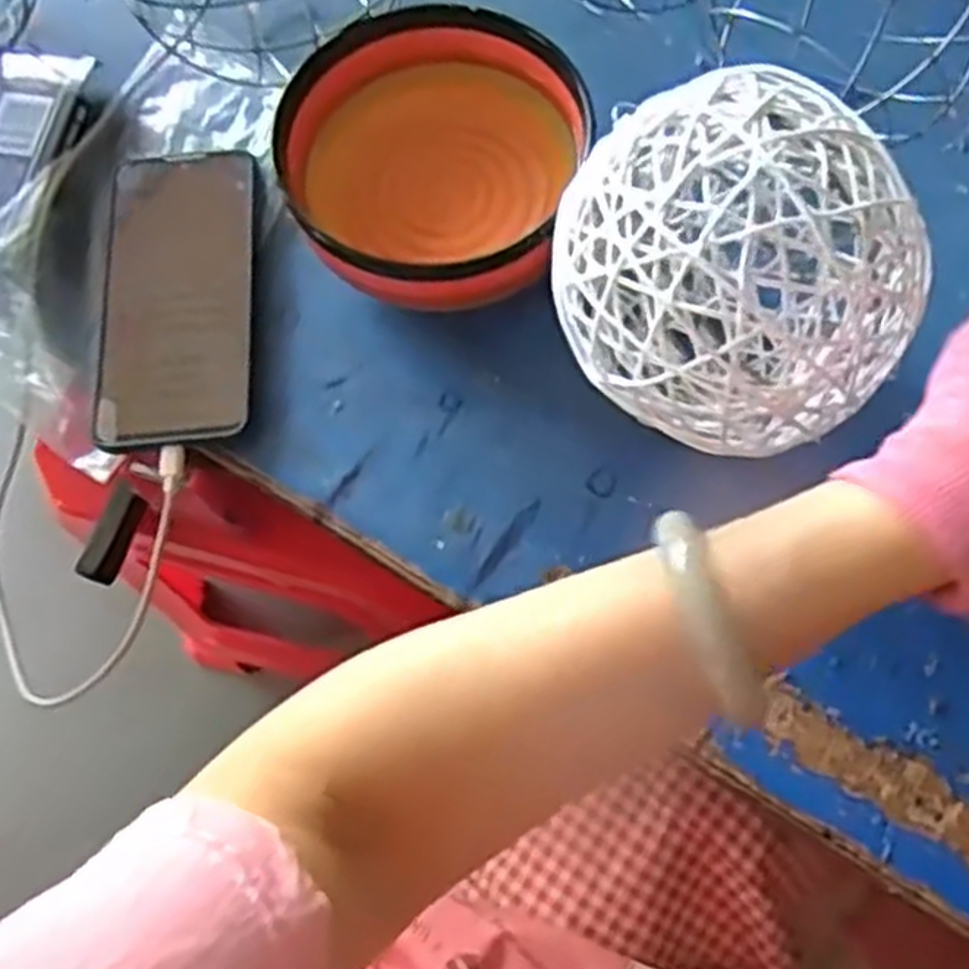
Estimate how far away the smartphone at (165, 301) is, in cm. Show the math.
Edge pixels: (176, 157), (167, 446)
True size across the line of sight ≈ 14.8 cm
Size in pixels = √((176 − 167)² + (446 − 157)²) = 289 px
Focal length ≈ 1030 px
Depth = focal length × true size / size in pixels = 1030 × 14.8 / 289 = 52.7 cm
